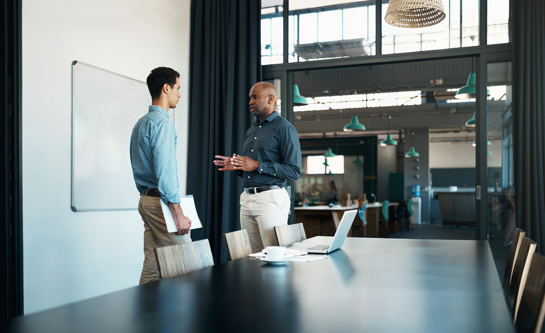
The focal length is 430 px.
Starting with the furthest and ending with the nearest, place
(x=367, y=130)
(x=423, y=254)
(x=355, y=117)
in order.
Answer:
(x=367, y=130) > (x=355, y=117) > (x=423, y=254)

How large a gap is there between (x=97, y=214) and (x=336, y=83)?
887cm

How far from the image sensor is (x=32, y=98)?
284cm

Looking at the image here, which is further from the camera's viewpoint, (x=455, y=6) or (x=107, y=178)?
(x=455, y=6)

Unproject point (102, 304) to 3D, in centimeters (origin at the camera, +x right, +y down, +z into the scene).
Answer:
(-43, 35, 108)

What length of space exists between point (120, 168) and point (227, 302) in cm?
278

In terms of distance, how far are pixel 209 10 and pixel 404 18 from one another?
2.49 meters

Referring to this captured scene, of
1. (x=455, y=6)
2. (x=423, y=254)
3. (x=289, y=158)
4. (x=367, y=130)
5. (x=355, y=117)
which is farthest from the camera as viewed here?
(x=367, y=130)

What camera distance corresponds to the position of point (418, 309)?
107 centimetres

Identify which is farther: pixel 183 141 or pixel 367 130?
pixel 367 130

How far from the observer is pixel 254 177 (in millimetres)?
2914

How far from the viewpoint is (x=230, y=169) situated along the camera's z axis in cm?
282

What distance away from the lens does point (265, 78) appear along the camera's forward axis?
464 cm

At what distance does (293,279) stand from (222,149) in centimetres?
325

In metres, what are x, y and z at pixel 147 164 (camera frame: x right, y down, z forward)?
(-0.69, -0.01, 2.37)

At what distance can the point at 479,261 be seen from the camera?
180 cm

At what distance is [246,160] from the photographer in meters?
2.76

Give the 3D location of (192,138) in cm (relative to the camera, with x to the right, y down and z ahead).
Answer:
(-86, -30, 459)

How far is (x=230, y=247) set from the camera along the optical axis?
202 centimetres

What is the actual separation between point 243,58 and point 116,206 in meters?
2.00

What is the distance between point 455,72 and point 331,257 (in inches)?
416

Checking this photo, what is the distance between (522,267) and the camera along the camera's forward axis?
148 cm
